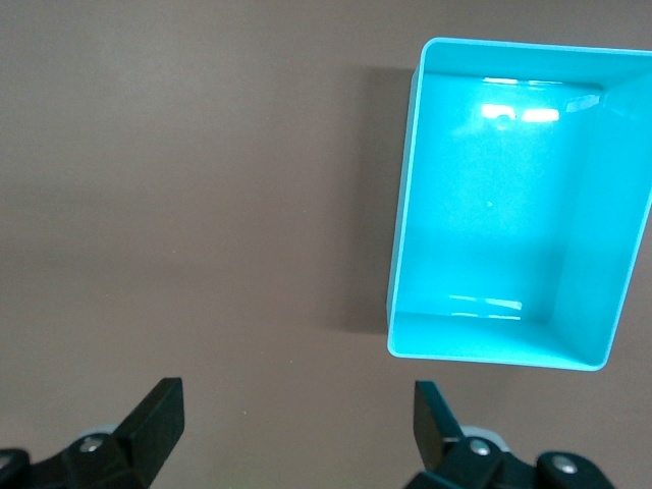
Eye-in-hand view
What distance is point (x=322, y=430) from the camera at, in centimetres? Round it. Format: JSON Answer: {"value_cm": 58}
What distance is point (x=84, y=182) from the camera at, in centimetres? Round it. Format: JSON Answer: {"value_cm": 49}
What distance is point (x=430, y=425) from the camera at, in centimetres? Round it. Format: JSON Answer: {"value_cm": 12}
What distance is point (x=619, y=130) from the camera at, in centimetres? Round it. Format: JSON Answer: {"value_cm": 42}
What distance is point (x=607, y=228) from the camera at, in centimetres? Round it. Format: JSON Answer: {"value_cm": 42}
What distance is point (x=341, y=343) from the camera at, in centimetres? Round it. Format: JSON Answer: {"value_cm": 54}
